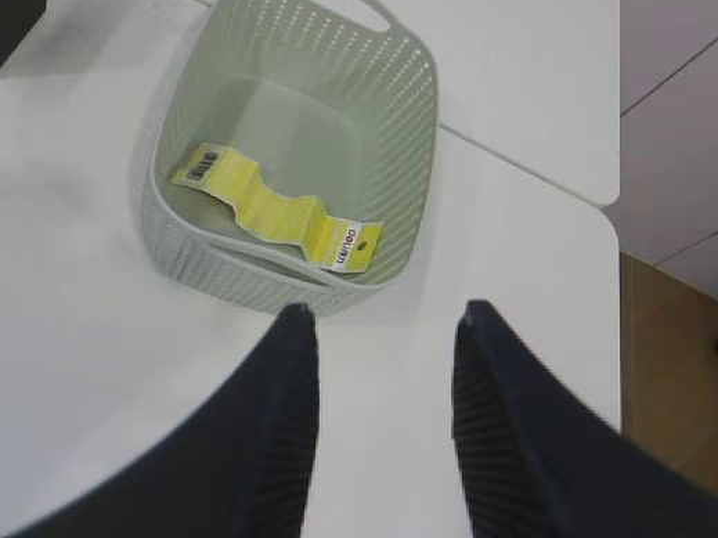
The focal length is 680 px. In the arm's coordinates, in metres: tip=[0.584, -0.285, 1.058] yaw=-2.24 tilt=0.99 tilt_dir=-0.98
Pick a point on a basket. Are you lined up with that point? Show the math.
Basket: at (324, 96)
Where the gripper would land if lowered vertically: (136, 474)
Offset right in the image ≈ 0.096 m
Offset up in the image ≈ 0.266 m
Image right, in the arm's axes = (cos(yaw), sin(yaw)) = (cos(-2.24), sin(-2.24)) = (-0.620, -0.784)
Image up, in the arm's axes = (-sin(yaw), cos(yaw)) = (0.784, -0.620)
Move = offset right × image right + offset up × image up = 0.096 × (-0.620, -0.784) + 0.266 × (0.784, -0.620) = (0.149, -0.240) m
New position = tip + move = (0.584, -0.285) + (0.149, -0.240) = (0.733, -0.525) m
Length of the move = √(0.149² + (-0.240)²) = 0.282 m
Lined up (within 0.02 m)? 0.282 ≥ 0.02, so no
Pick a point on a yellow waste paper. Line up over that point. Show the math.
Yellow waste paper: at (336, 244)
Where the gripper would land if lowered vertically: (136, 474)
Offset right in the image ≈ 0.104 m
Offset up in the image ≈ 0.141 m
Image right, in the arm's axes = (cos(yaw), sin(yaw)) = (cos(-2.24), sin(-2.24)) = (-0.620, -0.784)
Image up, in the arm's axes = (-sin(yaw), cos(yaw)) = (0.784, -0.620)
Move = offset right × image right + offset up × image up = 0.104 × (-0.620, -0.784) + 0.141 × (0.784, -0.620) = (0.046, -0.169) m
New position = tip + move = (0.584, -0.285) + (0.046, -0.169) = (0.630, -0.454) m
Length of the move = √(0.046² + (-0.169)²) = 0.175 m
Lined up to begin with (within 0.02 m)? 0.175 ≥ 0.02, so no
